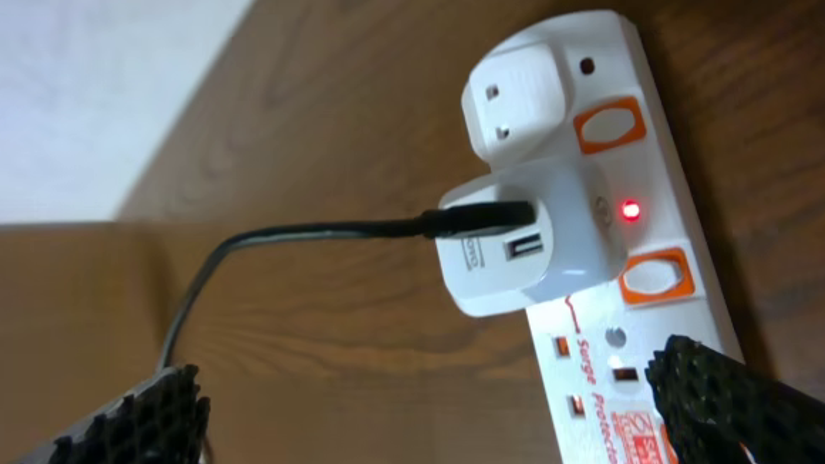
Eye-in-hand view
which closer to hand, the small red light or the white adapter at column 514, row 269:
the white adapter
